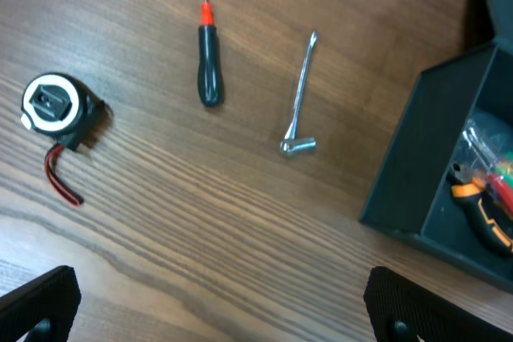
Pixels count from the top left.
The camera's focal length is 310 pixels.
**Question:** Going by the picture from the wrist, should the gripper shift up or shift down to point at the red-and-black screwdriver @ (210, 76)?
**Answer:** Up

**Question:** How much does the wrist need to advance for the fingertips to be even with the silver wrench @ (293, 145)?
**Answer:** Around 20.9cm

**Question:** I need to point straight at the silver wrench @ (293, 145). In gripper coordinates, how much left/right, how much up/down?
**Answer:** Right 6.7cm, down 3.7cm

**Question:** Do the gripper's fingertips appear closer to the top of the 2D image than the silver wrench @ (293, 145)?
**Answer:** No

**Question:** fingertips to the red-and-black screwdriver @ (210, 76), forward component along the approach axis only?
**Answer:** Around 22.1cm

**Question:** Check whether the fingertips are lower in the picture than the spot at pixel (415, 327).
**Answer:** No

